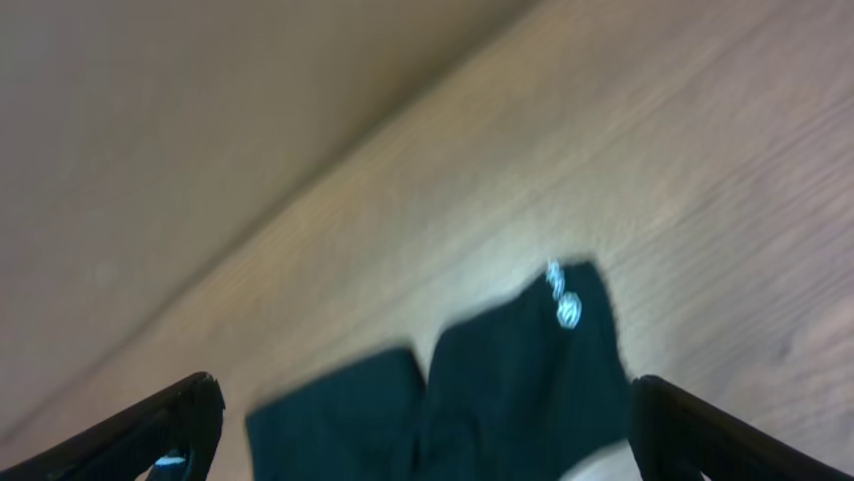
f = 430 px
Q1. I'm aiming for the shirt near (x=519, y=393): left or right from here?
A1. Right.

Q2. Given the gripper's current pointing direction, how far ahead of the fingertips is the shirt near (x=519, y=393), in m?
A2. About 0.193m.

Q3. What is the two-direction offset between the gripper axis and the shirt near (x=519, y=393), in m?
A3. Right 0.076m / down 0.186m.

